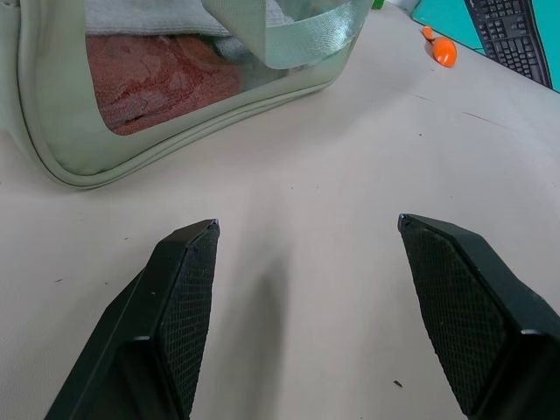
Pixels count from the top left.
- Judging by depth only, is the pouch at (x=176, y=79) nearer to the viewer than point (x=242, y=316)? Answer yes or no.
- No.
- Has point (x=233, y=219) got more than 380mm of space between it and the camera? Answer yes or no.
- No.
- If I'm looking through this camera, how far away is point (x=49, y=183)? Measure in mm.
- 135mm.
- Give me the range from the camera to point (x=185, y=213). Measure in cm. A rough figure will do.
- 15cm.
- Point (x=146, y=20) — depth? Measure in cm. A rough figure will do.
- 15cm.
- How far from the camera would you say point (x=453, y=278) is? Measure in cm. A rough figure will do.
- 7cm.
